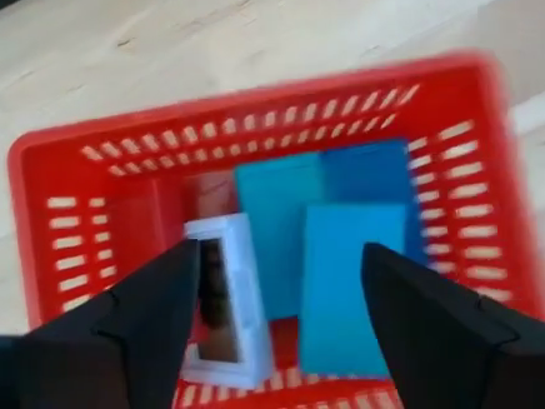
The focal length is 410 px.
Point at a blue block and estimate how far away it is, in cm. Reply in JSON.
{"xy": [339, 345], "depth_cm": 14.3}
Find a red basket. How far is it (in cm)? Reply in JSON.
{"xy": [116, 176], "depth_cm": 16.5}
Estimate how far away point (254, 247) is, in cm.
15.8
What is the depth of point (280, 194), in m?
0.158
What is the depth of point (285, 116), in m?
0.140
